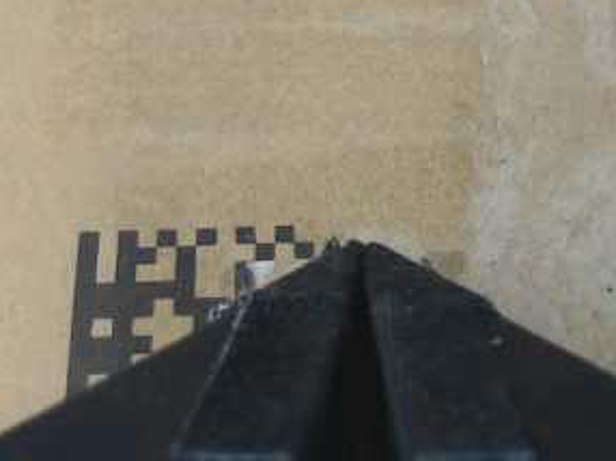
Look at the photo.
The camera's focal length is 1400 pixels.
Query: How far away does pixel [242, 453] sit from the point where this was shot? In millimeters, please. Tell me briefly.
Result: Maybe 100 mm.
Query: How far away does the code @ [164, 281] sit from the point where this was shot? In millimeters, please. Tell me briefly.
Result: Maybe 165 mm.
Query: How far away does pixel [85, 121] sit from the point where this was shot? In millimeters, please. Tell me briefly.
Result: Maybe 178 mm.
